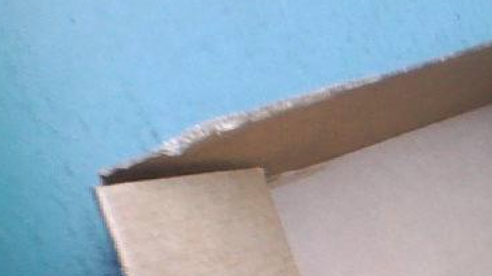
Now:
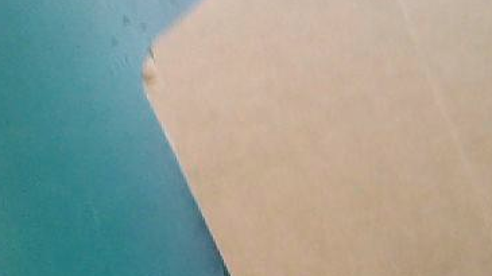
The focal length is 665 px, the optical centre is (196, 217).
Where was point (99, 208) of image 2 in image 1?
out of view
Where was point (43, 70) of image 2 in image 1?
out of view
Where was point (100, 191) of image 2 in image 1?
out of view
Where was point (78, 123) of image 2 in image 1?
out of view
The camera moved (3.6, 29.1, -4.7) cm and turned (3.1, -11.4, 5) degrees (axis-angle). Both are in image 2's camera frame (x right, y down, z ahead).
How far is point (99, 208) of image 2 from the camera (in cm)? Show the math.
Same point in image 1: out of view, so can't triangulate
Depth ~ 32.8 cm
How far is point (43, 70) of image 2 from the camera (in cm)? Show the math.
Same point in image 1: out of view, so can't triangulate
Depth ~ 34.9 cm
